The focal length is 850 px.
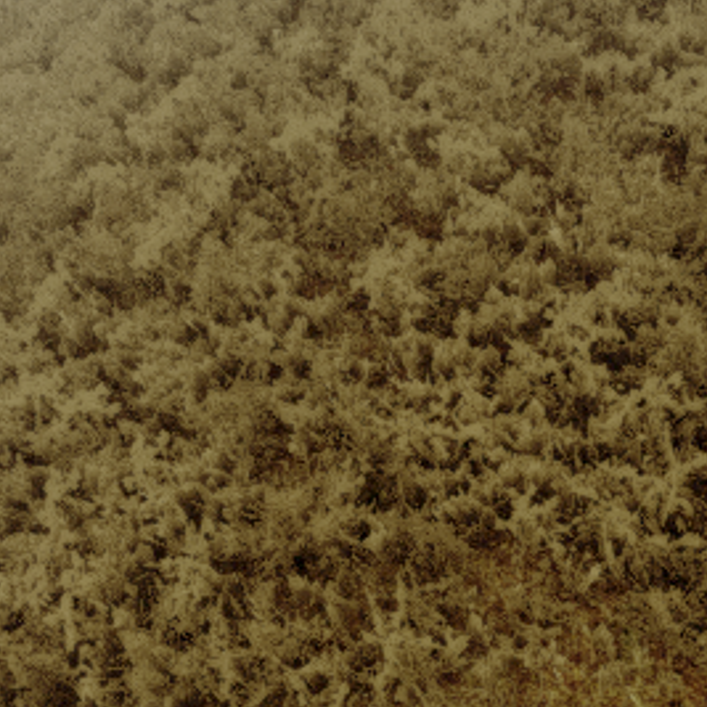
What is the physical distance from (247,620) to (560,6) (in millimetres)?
6105

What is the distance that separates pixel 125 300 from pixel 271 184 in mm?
1736

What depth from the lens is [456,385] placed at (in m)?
5.94

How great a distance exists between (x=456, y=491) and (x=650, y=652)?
1.27 meters

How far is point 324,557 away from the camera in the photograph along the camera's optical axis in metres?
5.43

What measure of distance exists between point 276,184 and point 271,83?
3.85 ft

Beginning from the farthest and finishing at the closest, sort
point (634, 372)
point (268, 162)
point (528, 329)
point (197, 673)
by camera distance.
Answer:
point (268, 162), point (528, 329), point (634, 372), point (197, 673)

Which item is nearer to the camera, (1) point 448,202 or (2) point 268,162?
(1) point 448,202

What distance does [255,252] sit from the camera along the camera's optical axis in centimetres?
667

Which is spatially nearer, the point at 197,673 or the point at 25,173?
the point at 197,673

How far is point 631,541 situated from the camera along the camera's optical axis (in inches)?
200

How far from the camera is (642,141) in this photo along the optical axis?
7107 mm

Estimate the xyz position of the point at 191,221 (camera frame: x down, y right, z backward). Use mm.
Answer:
(-1161, -1417, -7216)

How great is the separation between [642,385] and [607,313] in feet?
1.75

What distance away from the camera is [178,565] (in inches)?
217

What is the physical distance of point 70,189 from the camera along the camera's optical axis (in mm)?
7757

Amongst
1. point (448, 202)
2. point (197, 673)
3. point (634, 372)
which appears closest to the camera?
point (197, 673)

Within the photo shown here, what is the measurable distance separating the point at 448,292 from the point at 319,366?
103cm

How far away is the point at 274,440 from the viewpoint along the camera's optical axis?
6174 millimetres

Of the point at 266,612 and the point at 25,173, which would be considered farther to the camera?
the point at 25,173

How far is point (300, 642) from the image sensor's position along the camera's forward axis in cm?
529

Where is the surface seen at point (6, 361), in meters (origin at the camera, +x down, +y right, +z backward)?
(0.08, -2.86, -6.66)

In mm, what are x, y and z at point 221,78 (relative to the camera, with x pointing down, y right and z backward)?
(-2810, -1338, -8267)
